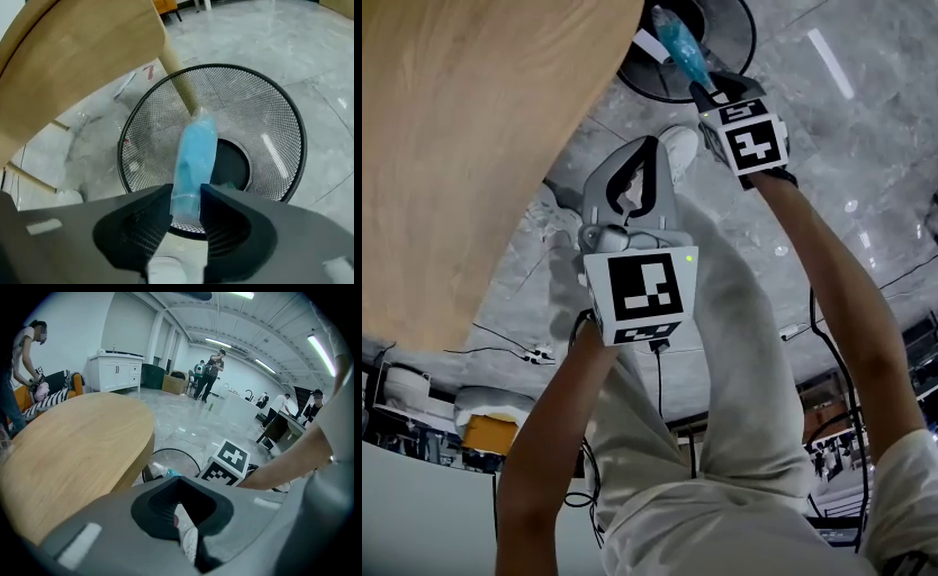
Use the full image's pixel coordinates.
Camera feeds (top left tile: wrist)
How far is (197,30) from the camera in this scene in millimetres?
788

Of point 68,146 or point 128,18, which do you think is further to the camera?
point 68,146

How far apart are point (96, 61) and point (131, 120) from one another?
9.5cm

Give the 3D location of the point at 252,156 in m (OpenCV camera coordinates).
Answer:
(0.218, 0.049, 0.348)

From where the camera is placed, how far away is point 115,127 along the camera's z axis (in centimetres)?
59.9

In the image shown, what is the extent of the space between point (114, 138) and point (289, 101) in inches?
24.23

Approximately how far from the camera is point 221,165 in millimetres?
376

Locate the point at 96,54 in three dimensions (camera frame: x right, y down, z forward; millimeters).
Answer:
(-95, -95, 118)

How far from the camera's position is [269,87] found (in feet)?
0.474

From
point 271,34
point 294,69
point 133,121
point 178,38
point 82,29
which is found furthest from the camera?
point 178,38

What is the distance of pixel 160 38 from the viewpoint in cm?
12.7

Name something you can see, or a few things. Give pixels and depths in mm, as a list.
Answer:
- trash bin [260, 112]: 386 mm
- blue packet [196, 160]: 112 mm

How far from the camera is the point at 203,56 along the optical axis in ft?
2.019

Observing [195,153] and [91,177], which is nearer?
[195,153]

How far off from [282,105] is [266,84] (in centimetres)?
3.8

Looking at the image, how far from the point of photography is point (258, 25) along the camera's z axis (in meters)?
0.612

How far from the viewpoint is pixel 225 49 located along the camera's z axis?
1.929 feet

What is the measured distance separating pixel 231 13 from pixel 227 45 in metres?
0.681
